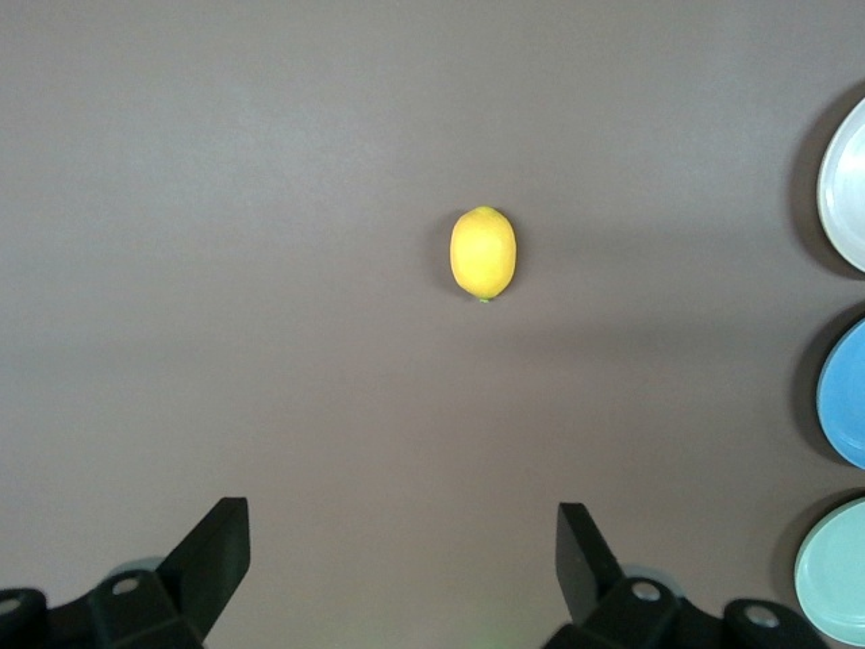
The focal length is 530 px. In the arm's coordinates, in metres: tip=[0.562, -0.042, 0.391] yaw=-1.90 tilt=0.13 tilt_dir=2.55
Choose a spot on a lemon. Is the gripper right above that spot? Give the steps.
Lemon: pixel (481, 239)
Where the gripper would land: (439, 309)
Offset right in the image ≈ 0.042 m
Offset up in the image ≈ 0.073 m
Image right, in the arm's axes = (cos(yaw), sin(yaw)) = (cos(-1.90), sin(-1.90)) = (-0.323, -0.946)
Image up, in the arm's axes = (-sin(yaw), cos(yaw)) = (0.946, -0.323)
Move = offset right × image right + offset up × image up = 0.042 × (-0.323, -0.946) + 0.073 × (0.946, -0.323) = (0.055, -0.063) m
Goal = tip + move = (0.562, -0.042) + (0.055, -0.063) = (0.617, -0.105) m
Distance to move = √(0.055² + (-0.063)²) = 0.084 m
Lined up (within 0.02 m)? 0.084 ≥ 0.02, so no
